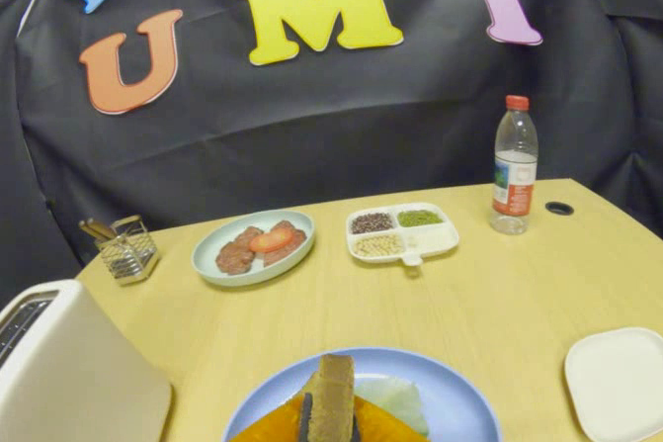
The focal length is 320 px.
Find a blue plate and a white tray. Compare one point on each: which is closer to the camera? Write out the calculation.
Blue plate: at (461, 418), depth ≈ 19.6 cm
White tray: at (426, 240), depth ≈ 43.8 cm
Comparison: 19.6 < 43.8
Closer: blue plate
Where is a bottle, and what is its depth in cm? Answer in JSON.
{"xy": [518, 136], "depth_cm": 35.3}
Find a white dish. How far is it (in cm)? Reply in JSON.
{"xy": [207, 250], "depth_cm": 50.0}
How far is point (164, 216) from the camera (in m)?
0.733
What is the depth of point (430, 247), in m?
0.422
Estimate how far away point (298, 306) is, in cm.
37.7
